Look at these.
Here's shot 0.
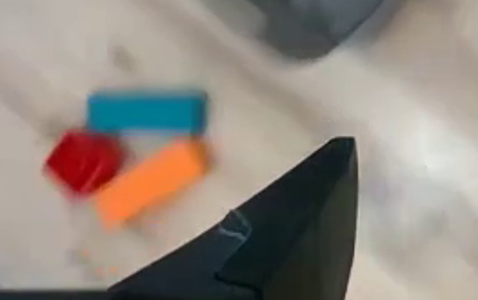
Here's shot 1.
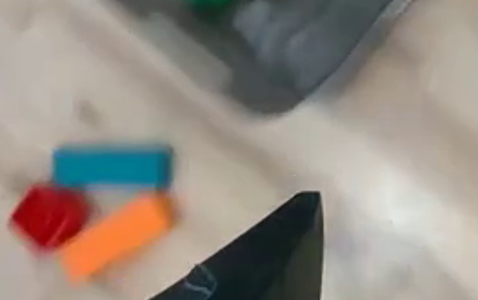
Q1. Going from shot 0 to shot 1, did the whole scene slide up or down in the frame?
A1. down

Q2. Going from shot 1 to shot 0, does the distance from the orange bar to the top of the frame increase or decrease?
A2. decrease

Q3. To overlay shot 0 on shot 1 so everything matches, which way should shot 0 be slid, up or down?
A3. down

